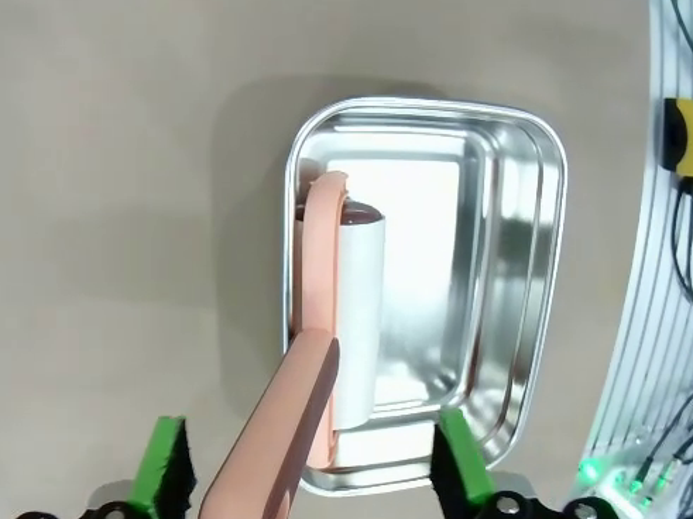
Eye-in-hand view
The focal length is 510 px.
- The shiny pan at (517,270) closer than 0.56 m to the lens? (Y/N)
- Y
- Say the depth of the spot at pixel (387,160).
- Maybe 0.252 m.
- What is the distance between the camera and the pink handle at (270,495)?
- The pink handle at (270,495) sits about 0.112 m away.
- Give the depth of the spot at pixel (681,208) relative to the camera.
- Its depth is about 0.505 m.
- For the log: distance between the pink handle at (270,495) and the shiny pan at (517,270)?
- It comes to 0.185 m.
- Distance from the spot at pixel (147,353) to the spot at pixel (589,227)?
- Somewhere around 0.269 m.
